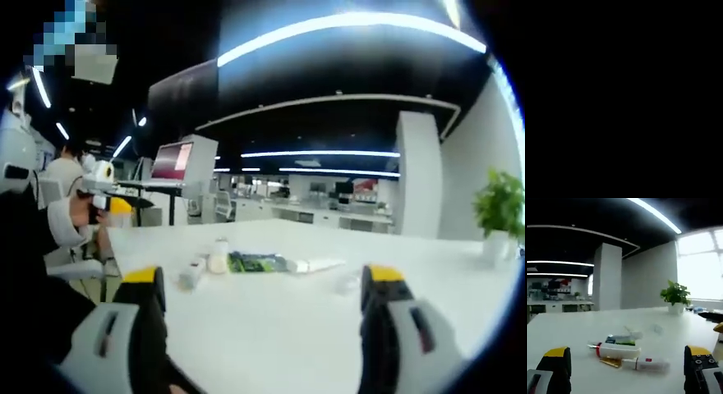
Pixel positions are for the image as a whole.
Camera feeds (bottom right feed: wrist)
1. am i right that the gold sachet at pixel (609,361) is further from camera than the green tube at pixel (620,339)
nope
2. am i right that the potted plant at pixel (676,293) is further from camera than the red label at pixel (648,360)
yep
3. am i right that the white table at pixel (550,338) is further from camera than the spot at pixel (596,266)
nope
4. am i right that the spot at pixel (667,268) is further from camera than the spot at pixel (639,261)
nope
5. am i right that the spot at pixel (539,310) is further from camera than the spot at pixel (665,244)
nope
6. am i right that the spot at pixel (644,285) is further from camera than the spot at pixel (661,304)
yep
